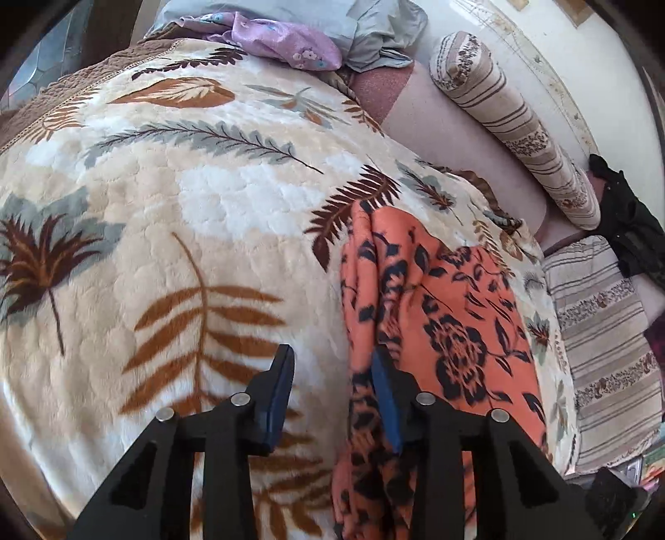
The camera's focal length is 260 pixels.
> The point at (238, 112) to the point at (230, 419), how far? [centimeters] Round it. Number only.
32
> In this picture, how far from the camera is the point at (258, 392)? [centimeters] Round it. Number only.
8
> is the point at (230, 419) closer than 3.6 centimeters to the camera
no
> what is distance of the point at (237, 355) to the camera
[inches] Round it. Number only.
5
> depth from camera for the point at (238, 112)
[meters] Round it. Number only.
0.24
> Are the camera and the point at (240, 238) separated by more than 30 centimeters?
no
